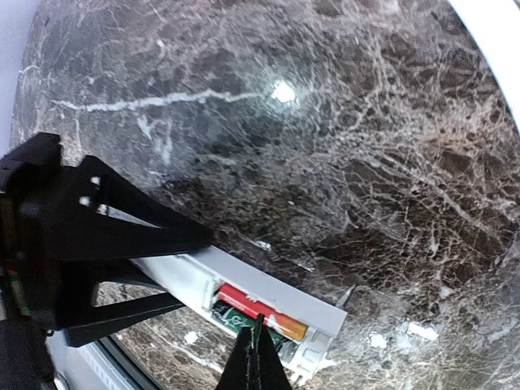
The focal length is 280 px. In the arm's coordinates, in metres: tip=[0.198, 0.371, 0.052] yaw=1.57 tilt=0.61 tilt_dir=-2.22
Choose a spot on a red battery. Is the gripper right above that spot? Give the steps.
Red battery: at (286, 325)
Spot straight below the gripper: (275, 315)
Error right in the image ≈ 0.006 m
Error up in the image ≈ -0.004 m
Image right, in the arm's axes = (cos(yaw), sin(yaw)) = (cos(1.57), sin(1.57)) = (0.001, 1.000)
Image up, in the arm's axes = (-sin(yaw), cos(yaw)) = (-1.000, 0.001)
Move = error right * image right + error up * image up = 0.006 * (0.001, 1.000) + (-0.004) * (-1.000, 0.001) = (0.004, 0.006) m
New position = tip + move = (0.198, 0.371) + (0.004, 0.006) = (0.202, 0.377) m
Length of the move = sqrt(0.004^2 + 0.006^2) = 0.007 m
Lined up (within 0.02 m)? 0.007 < 0.02, so yes
